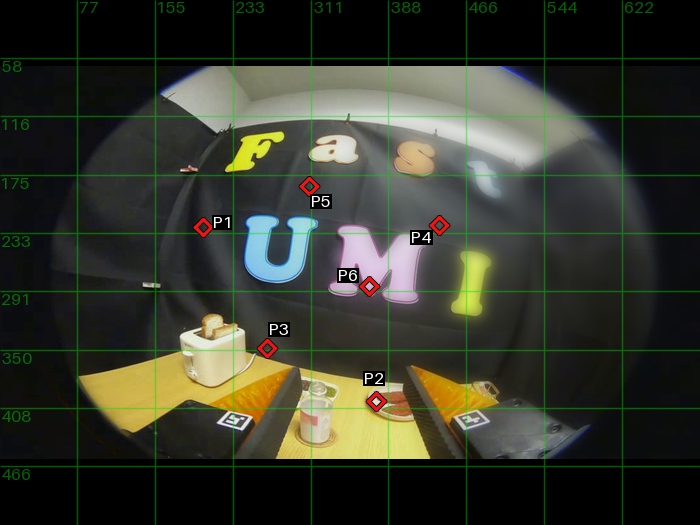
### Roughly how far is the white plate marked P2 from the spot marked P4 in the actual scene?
73.9 cm.

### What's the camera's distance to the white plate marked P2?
45.7 cm.

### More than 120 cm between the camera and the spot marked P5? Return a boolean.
False

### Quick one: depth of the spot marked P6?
74.8 cm.

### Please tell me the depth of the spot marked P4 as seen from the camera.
76.4 cm.

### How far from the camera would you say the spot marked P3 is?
75.0 cm.

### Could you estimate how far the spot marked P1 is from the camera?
85.8 cm.

